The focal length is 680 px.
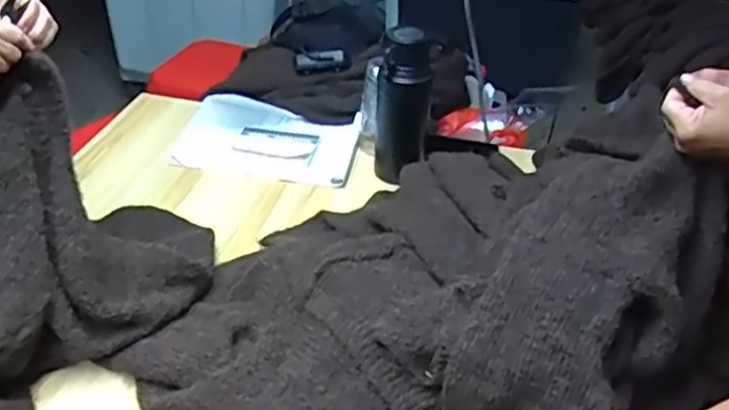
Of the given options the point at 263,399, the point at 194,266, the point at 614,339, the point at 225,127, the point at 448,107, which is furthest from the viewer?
the point at 448,107

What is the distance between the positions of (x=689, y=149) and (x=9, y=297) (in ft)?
2.216

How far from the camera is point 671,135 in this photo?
653mm

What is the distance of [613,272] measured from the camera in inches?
23.51

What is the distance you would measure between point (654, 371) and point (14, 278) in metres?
0.614

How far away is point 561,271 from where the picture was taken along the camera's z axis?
0.602m

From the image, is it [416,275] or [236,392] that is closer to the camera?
[236,392]

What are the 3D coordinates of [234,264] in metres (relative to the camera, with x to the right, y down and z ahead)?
(-0.175, 0.080, 0.922)

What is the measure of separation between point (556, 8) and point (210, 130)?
1.764 meters

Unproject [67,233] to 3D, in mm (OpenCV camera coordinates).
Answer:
(-315, 30, 732)

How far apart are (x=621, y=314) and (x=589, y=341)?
36 mm

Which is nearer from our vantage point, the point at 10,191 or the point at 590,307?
the point at 590,307

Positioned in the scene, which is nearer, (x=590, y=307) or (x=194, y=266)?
(x=590, y=307)

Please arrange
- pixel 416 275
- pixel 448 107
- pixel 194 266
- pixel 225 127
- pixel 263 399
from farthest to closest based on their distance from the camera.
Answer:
pixel 448 107
pixel 225 127
pixel 194 266
pixel 416 275
pixel 263 399

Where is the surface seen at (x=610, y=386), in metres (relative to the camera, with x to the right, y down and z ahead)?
(0.206, 0.152, 0.576)

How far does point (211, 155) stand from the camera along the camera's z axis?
43.63 inches

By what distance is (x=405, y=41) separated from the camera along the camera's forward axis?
988 mm

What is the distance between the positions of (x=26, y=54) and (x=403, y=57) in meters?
0.488

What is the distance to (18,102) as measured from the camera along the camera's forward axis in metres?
0.711

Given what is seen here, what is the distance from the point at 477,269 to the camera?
2.339 ft

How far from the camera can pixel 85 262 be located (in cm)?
73.7

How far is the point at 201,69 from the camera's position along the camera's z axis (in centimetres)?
188.7

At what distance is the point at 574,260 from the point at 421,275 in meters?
0.191
